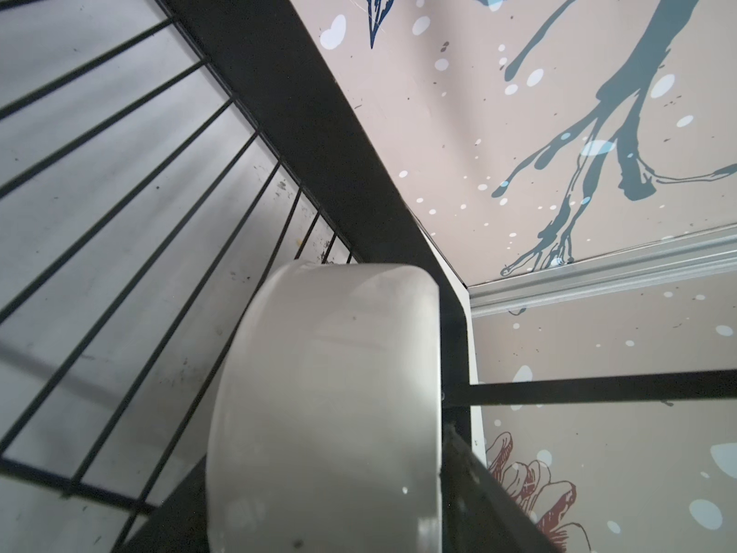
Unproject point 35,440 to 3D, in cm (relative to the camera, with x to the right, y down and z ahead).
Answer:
(-9.2, 4.3, 7.8)

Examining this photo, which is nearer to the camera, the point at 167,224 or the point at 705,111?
the point at 167,224

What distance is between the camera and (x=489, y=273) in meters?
0.55

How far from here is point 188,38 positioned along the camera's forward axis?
0.13 m

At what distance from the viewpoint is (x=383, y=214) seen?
188mm

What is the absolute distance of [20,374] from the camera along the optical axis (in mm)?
79

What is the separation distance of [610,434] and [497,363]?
0.504 feet

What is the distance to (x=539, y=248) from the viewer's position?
492 mm

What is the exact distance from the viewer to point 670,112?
1.073 ft

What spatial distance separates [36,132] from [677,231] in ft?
2.05

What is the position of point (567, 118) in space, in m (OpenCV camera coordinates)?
(0.202, -0.152, 0.336)

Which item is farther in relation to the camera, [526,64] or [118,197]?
[526,64]

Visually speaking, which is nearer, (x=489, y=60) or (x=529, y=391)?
(x=529, y=391)

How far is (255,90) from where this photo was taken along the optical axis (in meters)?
0.15

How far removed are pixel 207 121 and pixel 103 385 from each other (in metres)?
0.11

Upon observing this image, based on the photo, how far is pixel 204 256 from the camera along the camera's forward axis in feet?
0.43

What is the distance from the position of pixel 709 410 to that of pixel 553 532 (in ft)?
0.72

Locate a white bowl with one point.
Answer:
[327, 407]
